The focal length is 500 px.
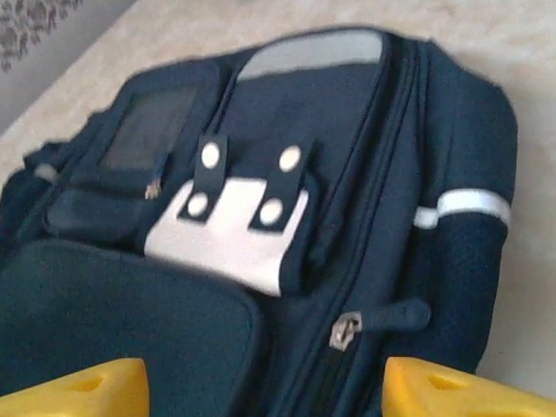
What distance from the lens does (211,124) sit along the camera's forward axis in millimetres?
361

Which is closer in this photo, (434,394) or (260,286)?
(434,394)

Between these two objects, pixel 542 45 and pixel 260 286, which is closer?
pixel 260 286

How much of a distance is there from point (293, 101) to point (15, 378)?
0.23 m

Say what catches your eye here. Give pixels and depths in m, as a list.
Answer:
- bag (443, 137): 0.266 m

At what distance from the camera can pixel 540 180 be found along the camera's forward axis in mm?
293

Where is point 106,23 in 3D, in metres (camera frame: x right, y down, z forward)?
(-0.281, -0.302, 0.800)

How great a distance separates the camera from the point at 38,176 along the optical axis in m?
0.46

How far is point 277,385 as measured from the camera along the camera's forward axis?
223 mm

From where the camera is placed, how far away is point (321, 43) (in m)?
0.34

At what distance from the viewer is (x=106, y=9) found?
79.5 cm

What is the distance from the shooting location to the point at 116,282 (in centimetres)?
29.1

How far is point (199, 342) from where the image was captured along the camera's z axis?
0.788ft

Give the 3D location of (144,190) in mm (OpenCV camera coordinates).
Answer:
(-94, -13, 351)

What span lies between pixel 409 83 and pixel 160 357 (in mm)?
207

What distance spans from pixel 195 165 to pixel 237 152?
0.094 ft

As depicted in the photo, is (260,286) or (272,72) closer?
(260,286)

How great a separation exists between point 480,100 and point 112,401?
252 millimetres
